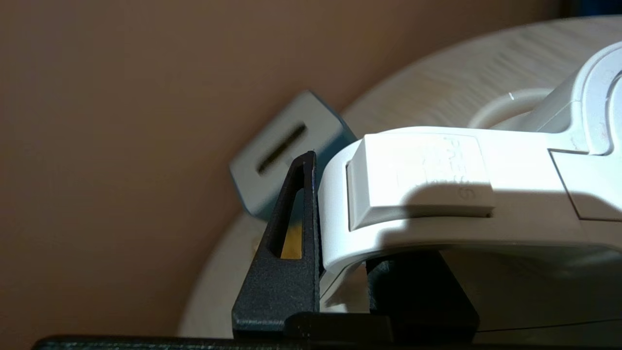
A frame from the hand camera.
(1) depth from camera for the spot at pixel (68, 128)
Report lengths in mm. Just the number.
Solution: 351
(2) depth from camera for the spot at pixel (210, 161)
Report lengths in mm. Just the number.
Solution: 458
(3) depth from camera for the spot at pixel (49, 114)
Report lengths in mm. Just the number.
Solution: 335
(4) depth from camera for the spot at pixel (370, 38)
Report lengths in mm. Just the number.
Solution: 467
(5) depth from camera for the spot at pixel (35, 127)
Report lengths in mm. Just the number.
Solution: 336
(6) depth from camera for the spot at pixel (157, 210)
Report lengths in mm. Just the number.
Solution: 462
